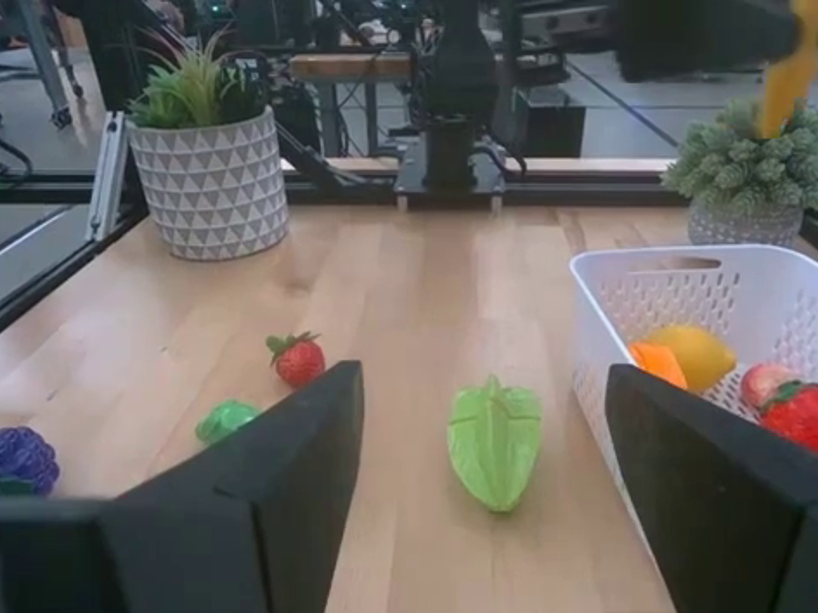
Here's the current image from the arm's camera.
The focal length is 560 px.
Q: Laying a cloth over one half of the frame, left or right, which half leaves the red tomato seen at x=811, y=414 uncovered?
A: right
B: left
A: B
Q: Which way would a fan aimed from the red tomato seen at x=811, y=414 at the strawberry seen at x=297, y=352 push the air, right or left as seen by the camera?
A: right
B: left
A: B
